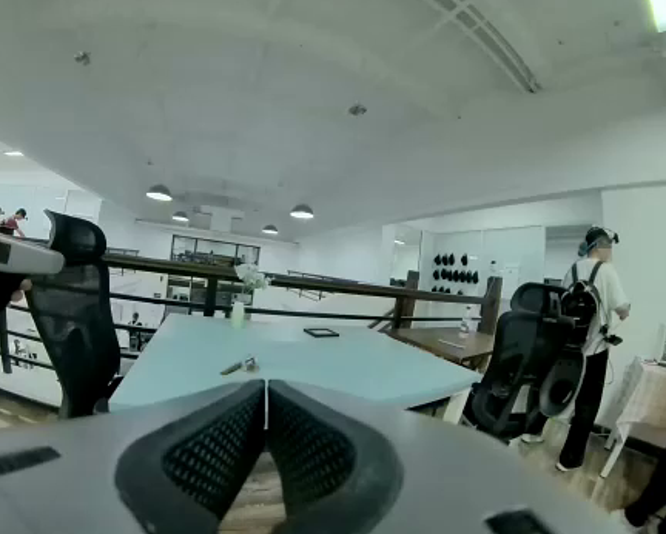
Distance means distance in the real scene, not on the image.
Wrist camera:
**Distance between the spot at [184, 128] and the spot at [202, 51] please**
1.55 m

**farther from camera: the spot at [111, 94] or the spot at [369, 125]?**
The spot at [369, 125]

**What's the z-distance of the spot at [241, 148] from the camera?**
3.78 m

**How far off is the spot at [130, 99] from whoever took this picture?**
1.83 m

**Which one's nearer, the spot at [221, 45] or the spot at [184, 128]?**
The spot at [221, 45]

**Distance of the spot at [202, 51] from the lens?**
1.72 m

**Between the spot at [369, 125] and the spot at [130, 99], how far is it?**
3.52 m

